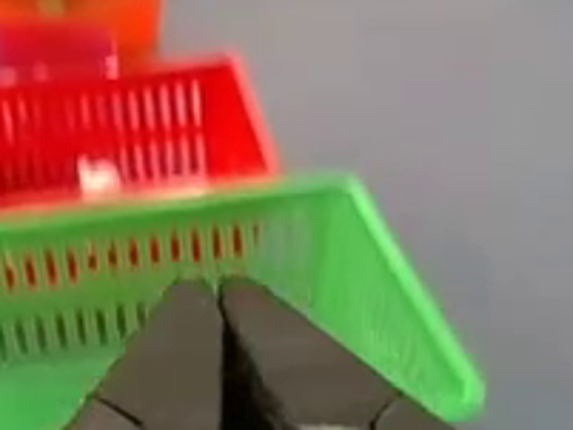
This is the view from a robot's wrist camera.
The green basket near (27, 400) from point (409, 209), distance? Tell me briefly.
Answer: I get 180 mm.
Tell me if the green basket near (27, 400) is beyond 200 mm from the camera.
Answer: yes
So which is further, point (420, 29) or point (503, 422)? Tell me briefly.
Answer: Looks like point (420, 29).
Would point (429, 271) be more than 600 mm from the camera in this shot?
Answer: no
